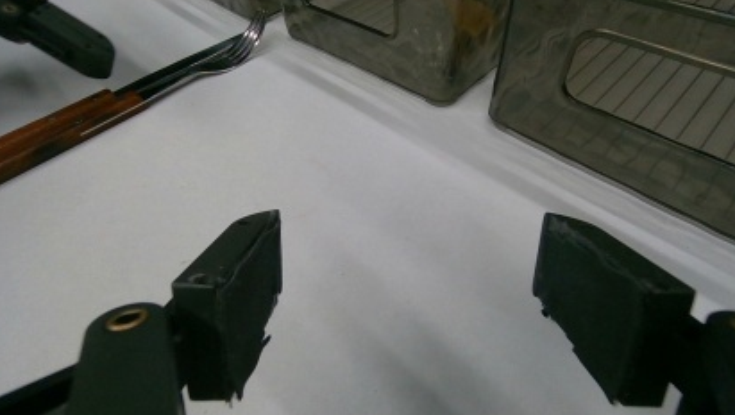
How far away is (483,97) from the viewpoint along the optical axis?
0.22m

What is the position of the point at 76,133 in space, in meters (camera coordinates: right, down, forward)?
(-0.174, -0.044, 0.231)

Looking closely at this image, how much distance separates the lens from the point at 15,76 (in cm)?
29.7

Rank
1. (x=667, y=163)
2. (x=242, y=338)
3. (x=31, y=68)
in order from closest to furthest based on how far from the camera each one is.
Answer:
(x=242, y=338), (x=667, y=163), (x=31, y=68)

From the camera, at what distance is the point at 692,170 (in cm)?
14.5

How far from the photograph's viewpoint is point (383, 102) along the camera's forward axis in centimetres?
22.6

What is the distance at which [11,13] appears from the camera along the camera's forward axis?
0.21 metres

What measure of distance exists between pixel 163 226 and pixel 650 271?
0.624 feet

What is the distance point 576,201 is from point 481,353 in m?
0.08

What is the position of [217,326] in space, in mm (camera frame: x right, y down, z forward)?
(-25, 20, 66)

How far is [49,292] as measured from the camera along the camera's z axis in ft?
0.56

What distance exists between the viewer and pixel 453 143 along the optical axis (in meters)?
0.20

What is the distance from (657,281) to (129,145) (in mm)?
256

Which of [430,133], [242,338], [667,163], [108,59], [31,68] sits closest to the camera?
[242,338]

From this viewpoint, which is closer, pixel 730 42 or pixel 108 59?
pixel 730 42

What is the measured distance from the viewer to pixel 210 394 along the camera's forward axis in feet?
0.23

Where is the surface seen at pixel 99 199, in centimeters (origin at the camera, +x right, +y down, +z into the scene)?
(-14.1, -0.4, 20.4)

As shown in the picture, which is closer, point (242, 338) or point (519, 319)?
point (242, 338)

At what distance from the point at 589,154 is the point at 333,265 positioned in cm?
12.4

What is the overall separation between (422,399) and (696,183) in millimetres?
132

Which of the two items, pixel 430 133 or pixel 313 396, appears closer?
pixel 313 396

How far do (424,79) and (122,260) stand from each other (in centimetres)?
17.5

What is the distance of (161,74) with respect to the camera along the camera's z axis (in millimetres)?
263
